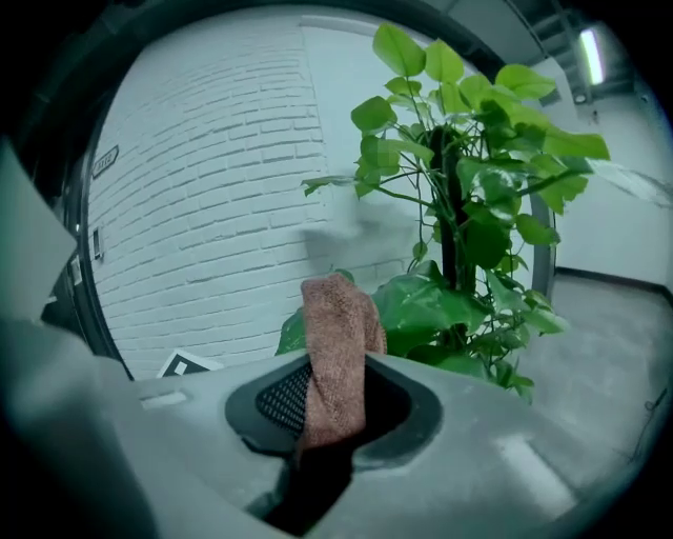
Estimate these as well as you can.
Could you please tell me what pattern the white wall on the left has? A brick pattern
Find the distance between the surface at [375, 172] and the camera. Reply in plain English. The camera is 0.412 m from the surface at [375, 172].
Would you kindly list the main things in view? A leafy green plant, a brownish-pink cloth, a white wall, a grey floor and part of a gripper are in view.
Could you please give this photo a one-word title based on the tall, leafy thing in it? Plant
